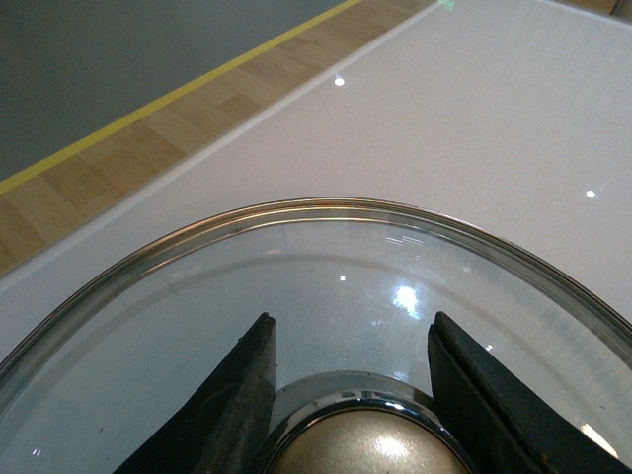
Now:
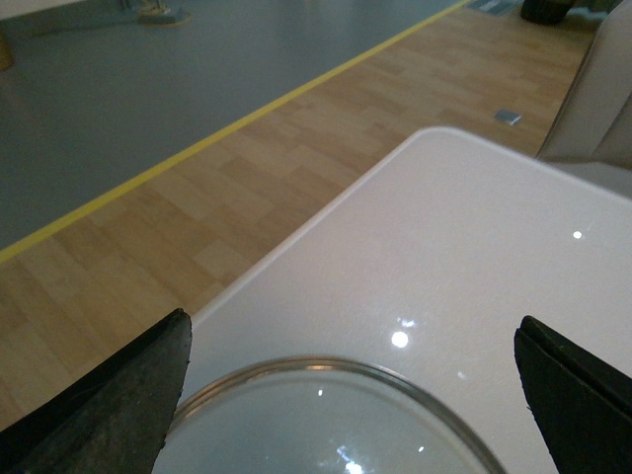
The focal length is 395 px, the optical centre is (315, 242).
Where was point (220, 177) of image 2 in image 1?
[220, 115]
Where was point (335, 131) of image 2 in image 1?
hidden
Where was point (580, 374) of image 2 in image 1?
on the gripper
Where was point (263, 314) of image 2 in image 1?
[252, 164]
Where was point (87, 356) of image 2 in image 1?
hidden
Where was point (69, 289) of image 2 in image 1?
[60, 229]
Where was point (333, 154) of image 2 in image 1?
hidden
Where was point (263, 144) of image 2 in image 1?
[266, 81]
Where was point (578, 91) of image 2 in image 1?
out of view
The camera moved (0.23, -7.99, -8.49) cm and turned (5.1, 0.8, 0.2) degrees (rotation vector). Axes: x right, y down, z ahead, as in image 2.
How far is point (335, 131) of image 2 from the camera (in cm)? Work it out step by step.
In image 1: hidden, so can't triangulate
Depth ≈ 185.0 cm
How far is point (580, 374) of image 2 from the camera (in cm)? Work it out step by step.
In image 1: it moves with the camera, so can't triangulate
Depth ≈ 7.8 cm
